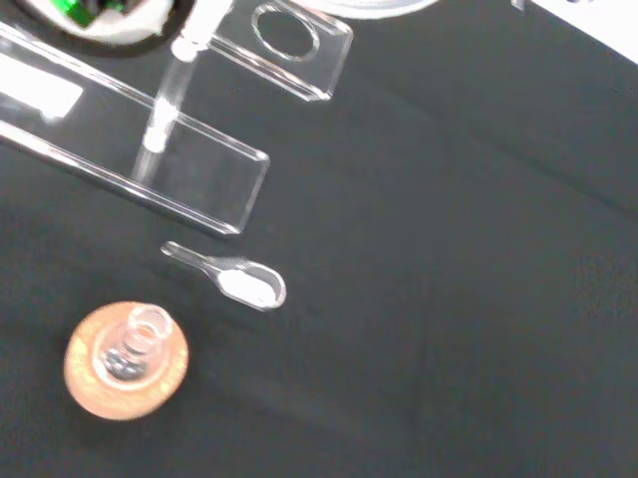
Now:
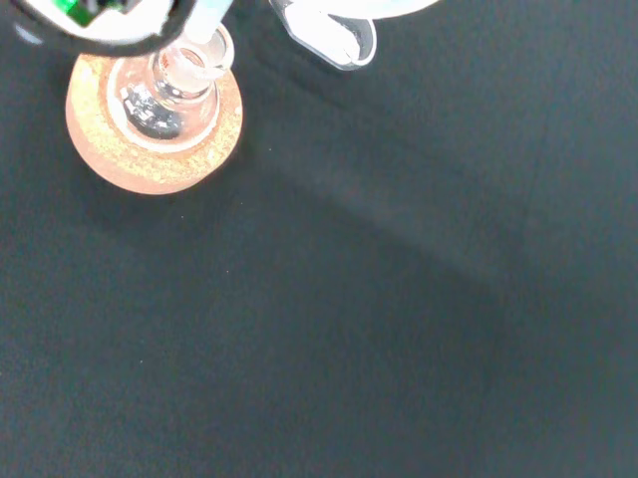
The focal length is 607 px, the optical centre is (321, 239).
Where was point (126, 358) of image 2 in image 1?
out of view
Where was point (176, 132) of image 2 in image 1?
[140, 374]
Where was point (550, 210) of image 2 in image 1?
[439, 393]
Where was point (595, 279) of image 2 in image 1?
[486, 446]
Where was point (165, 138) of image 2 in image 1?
[133, 379]
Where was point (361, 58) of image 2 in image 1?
[275, 300]
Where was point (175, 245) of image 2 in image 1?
[142, 455]
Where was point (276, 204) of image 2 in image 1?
[217, 415]
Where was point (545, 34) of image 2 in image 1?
[416, 262]
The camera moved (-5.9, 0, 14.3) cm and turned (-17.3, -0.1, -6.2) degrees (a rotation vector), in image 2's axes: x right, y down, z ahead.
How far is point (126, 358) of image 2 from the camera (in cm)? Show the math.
Same point in image 1: out of view, so can't triangulate
Depth by eye ~ 28.8 cm
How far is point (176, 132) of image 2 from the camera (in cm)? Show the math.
Same point in image 1: (140, 374)
Lens distortion: small
Without the rotation = (140, 374) rotated by (17.3, 0.1, 6.2) degrees = (141, 169)
Shift in y = 169 - 132 = 37 px
Pixels from centre = 169 - 239 = -70 px
Depth = (focal length * move down - pixels from centre * move ahead) / shift = (607 * 0 - (-70) * 14.3) / 37 = (0 - (-1001)) / 37 = 1001 / 37 = 27.1 cm
